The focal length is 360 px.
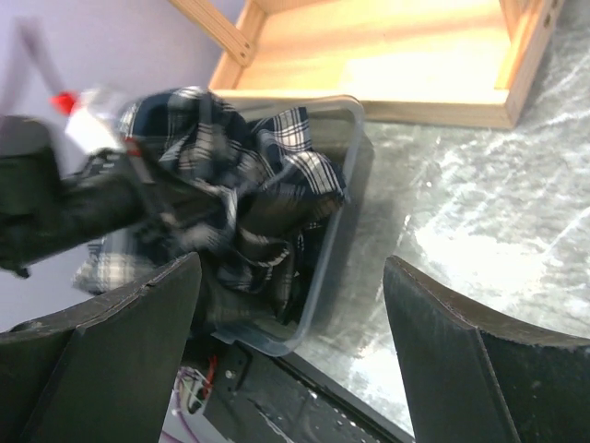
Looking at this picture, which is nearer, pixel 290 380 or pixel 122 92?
pixel 290 380

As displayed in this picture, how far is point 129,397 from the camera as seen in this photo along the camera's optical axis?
0.298ft

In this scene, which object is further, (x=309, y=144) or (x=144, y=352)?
(x=309, y=144)

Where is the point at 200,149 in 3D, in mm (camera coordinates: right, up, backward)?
(-115, 80, -409)

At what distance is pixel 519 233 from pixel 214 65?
685 mm

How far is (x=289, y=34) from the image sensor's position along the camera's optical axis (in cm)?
69.2

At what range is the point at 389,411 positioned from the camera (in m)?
0.375

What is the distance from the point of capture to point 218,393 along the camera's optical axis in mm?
526

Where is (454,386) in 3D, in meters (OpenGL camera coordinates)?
(0.033, -0.036, -0.078)

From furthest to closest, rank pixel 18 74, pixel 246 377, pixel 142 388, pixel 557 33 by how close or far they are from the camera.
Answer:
pixel 18 74
pixel 246 377
pixel 557 33
pixel 142 388

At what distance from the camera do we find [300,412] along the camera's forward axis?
1.435 feet

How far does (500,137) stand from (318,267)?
241 millimetres

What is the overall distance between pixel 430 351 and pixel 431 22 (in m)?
0.515

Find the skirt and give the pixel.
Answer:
(241, 185)

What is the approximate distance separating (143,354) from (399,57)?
0.517 metres

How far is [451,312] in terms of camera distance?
0.284 ft

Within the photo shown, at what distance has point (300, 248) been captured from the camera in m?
0.423

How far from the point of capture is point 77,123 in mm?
342

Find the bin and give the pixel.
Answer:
(357, 159)
